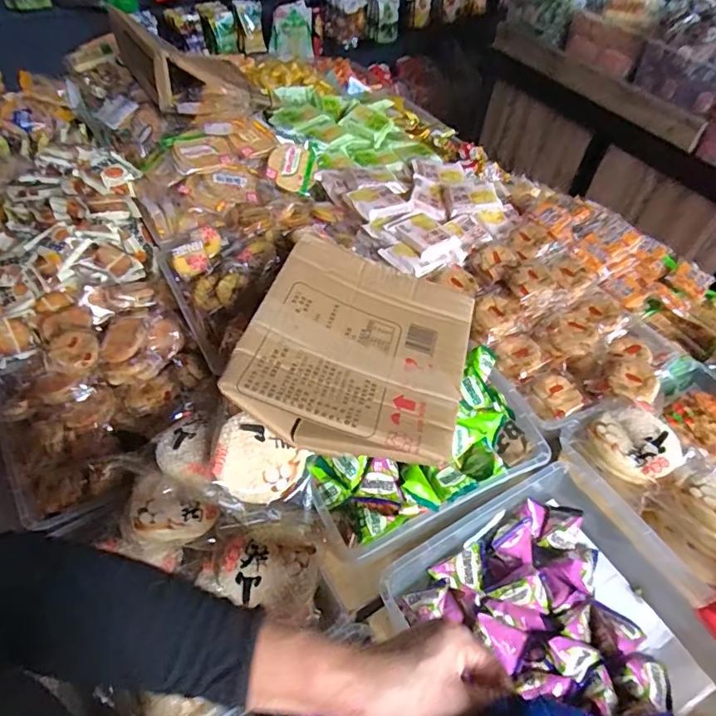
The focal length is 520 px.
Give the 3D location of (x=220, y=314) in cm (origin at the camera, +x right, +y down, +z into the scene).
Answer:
(-19.9, -6.3, 75.0)

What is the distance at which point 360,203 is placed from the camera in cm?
86.1

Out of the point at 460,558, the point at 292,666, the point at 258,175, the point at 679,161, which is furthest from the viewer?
the point at 679,161

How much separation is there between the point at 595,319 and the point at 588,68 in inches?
54.26

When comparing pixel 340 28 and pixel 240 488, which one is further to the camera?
pixel 340 28

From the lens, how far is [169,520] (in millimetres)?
611

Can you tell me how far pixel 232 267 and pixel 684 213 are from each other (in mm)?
1518

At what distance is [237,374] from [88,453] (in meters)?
0.361

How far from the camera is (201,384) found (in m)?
0.753

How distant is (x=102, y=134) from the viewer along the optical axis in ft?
3.488

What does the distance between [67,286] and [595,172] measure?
1.724 meters

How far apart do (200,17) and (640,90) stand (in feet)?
5.460

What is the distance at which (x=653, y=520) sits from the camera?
2.155ft

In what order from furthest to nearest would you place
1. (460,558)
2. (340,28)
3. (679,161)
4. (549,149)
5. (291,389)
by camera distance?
(340,28), (549,149), (679,161), (460,558), (291,389)

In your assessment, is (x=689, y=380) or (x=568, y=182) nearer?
(x=689, y=380)

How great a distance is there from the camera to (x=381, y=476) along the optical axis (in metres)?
0.598

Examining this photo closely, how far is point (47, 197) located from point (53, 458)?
0.491 metres

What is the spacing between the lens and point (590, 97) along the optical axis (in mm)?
1749

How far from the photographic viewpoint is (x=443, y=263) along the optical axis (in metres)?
0.820

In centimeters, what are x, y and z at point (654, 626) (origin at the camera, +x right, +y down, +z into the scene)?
(34.5, 31.2, 60.1)

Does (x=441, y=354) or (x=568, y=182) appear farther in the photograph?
(x=568, y=182)

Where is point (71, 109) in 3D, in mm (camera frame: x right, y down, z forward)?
(-703, -611, 1269)

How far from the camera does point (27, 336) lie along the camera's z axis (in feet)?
2.719
